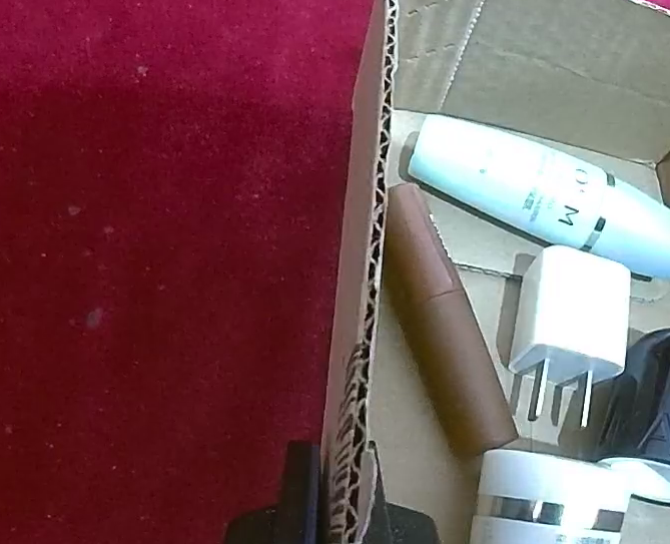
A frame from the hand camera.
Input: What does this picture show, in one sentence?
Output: An open cardboard box on a red surface holds a brown tube, a white plug adapter, pale containers and a dark object, with dark gripper parts at the bottom edge.
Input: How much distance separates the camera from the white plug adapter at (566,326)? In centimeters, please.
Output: About 14.6 cm.
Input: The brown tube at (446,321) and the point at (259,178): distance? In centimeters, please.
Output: About 7.6 cm.
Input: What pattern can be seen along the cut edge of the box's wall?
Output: The edge shows a wavy, corrugated pattern.
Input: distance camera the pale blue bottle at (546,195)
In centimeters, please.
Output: About 16.1 cm.
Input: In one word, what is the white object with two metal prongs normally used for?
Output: Charging
